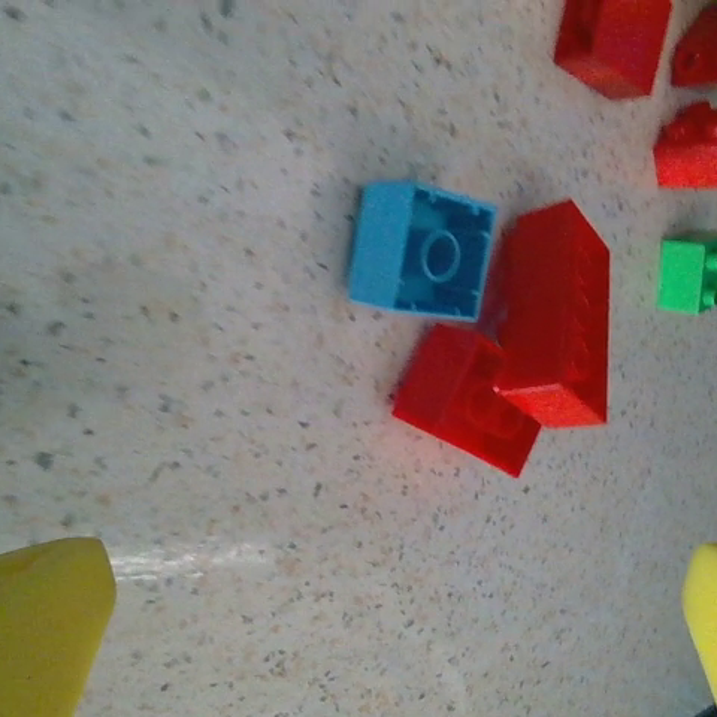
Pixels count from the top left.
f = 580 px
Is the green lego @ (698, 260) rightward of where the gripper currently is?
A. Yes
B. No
A.
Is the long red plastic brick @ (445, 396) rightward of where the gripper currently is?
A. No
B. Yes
B.
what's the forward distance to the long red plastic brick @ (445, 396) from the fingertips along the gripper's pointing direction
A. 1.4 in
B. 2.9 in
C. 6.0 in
B.
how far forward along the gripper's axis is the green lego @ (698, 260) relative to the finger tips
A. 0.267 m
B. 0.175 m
B.
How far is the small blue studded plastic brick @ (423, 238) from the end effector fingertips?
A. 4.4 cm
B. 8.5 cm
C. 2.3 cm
B.
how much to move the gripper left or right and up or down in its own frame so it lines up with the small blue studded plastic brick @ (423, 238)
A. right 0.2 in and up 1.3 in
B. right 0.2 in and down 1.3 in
A.
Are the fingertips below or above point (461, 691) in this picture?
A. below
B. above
B.
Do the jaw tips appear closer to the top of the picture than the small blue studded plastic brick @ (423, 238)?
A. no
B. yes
A.
